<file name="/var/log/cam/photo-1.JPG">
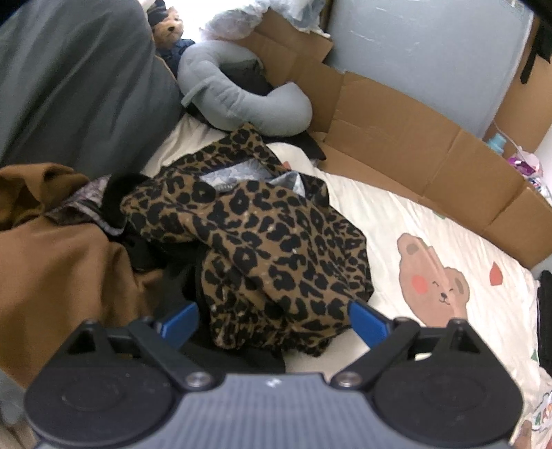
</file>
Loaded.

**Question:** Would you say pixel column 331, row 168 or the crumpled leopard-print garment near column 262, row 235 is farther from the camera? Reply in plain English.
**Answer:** The farther one is pixel column 331, row 168.

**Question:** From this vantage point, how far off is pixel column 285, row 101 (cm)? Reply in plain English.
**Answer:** Depth: 46.4 centimetres.

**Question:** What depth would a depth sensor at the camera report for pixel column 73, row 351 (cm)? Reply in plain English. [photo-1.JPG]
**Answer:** The depth is 6.8 centimetres.

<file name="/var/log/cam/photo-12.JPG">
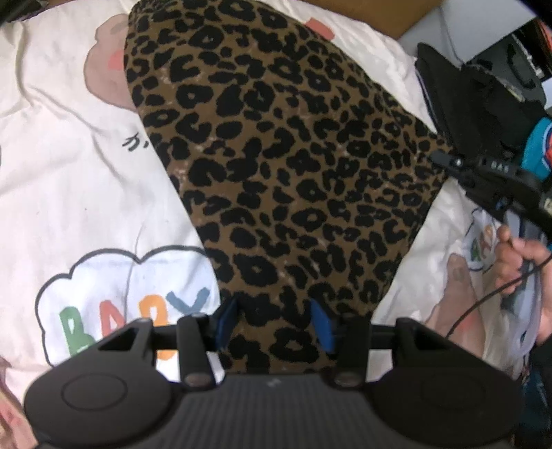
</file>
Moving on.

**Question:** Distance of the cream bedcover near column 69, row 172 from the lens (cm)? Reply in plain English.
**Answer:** Its depth is about 16.9 centimetres.

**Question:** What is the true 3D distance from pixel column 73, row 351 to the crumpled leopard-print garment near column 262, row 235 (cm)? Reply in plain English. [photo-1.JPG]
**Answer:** Estimated: 18.6 centimetres.

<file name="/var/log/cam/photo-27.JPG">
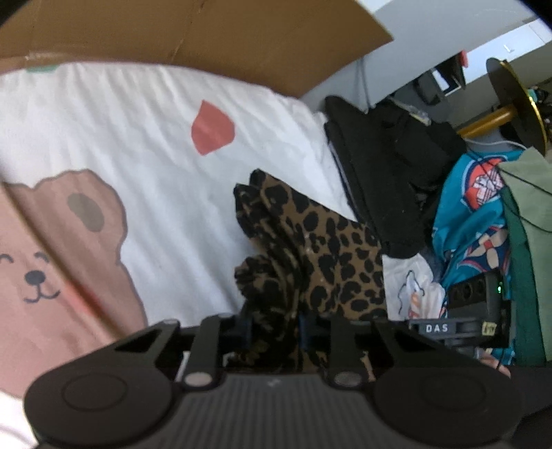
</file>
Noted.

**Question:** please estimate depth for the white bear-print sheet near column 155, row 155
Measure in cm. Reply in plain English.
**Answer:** Approximately 20.4 centimetres.

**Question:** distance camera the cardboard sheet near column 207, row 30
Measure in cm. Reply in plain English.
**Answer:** Its depth is about 22.5 centimetres.

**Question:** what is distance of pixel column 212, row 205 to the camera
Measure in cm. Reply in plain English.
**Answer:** 22.6 centimetres from the camera.

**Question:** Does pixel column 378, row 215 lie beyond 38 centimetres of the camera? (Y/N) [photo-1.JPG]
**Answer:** Y

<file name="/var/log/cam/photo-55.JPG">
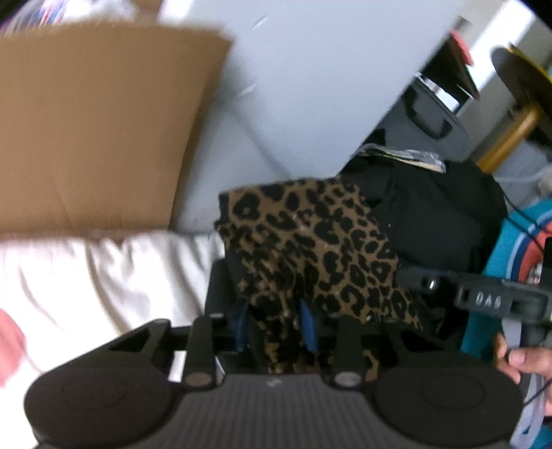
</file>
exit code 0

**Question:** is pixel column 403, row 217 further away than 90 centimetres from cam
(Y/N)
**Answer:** N

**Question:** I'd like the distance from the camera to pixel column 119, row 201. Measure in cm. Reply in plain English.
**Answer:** About 21.4 centimetres.

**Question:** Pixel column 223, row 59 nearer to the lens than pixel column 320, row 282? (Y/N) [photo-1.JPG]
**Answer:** N

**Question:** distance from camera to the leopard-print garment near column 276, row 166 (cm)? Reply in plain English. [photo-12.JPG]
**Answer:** Approximately 20.7 centimetres.

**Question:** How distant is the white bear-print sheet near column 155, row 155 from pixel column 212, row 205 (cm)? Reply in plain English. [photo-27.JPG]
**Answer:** They're about 7.2 centimetres apart.

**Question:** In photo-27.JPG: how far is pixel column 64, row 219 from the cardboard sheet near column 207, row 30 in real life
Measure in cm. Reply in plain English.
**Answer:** My estimate is 27.0 centimetres.

